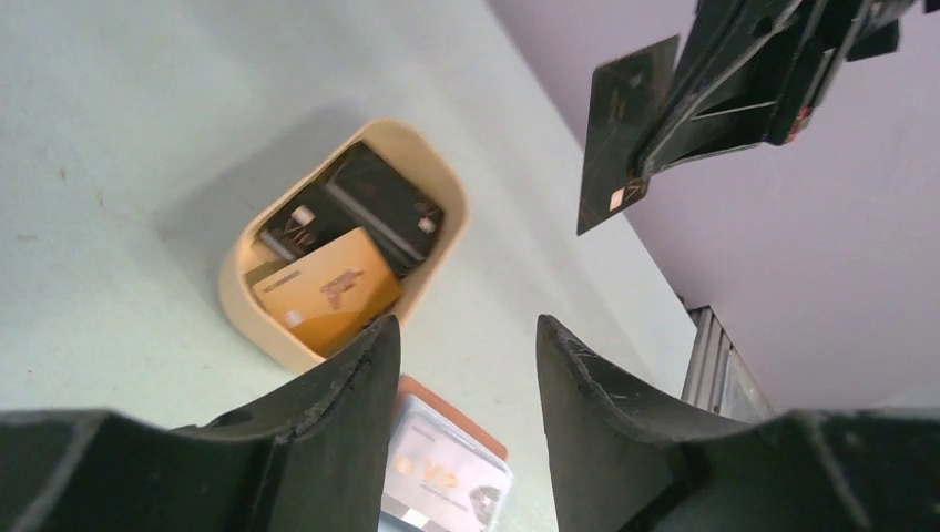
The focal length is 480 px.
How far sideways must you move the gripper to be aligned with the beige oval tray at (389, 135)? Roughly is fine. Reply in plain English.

The lateral shift required before the jaws line up with the beige oval tray is 6cm left.

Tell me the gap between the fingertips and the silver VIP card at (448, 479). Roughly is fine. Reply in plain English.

From the end effector fingertips to the silver VIP card at (448, 479) it is 19cm.

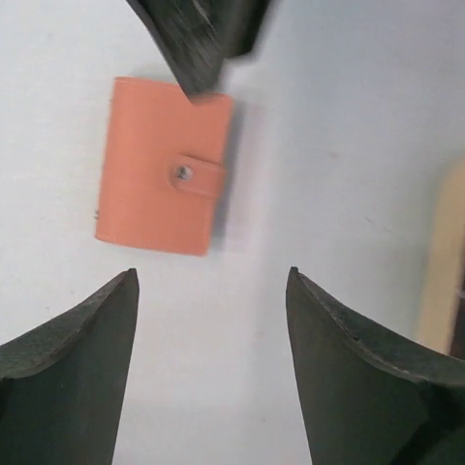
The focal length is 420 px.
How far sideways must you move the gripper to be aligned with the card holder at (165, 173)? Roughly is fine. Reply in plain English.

The lateral shift required before the jaws line up with the card holder at (165, 173) is 3cm left.

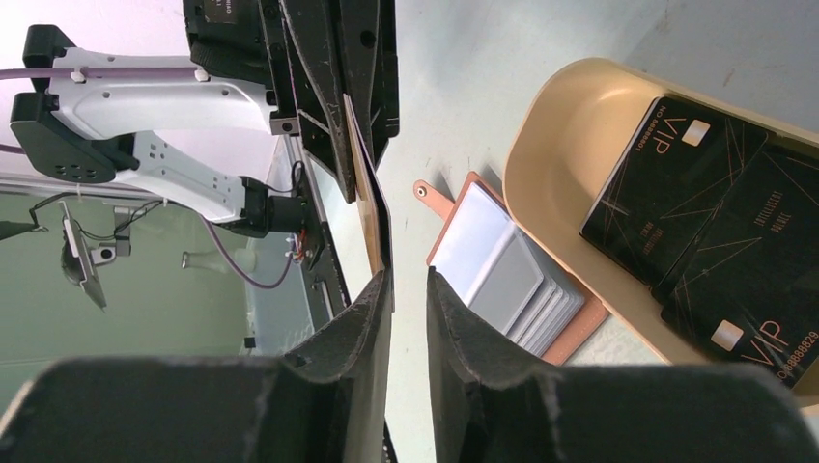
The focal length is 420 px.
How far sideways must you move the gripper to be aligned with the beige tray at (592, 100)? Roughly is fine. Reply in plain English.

The lateral shift required before the jaws line up with the beige tray at (592, 100) is 11cm right.

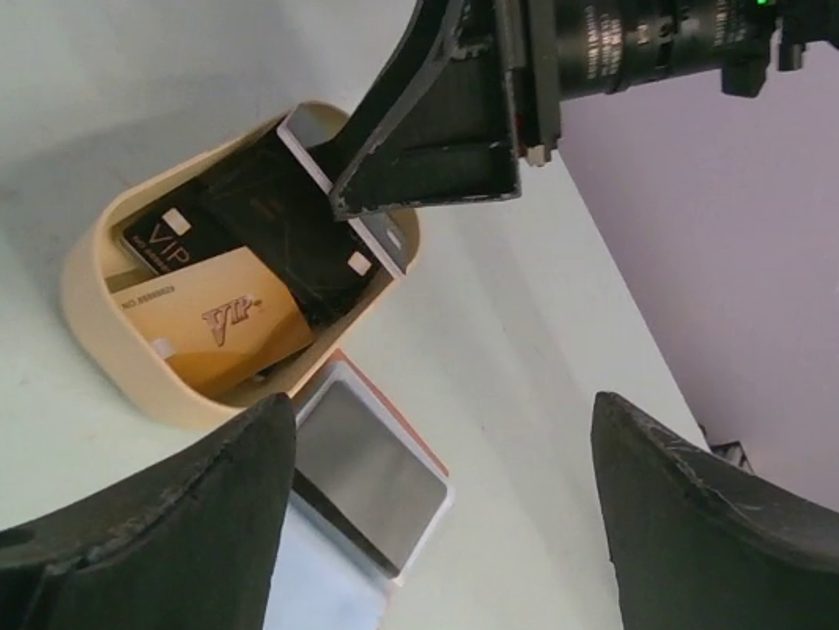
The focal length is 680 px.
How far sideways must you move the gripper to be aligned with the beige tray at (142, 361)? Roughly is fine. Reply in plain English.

The lateral shift required before the jaws line up with the beige tray is 11cm left.

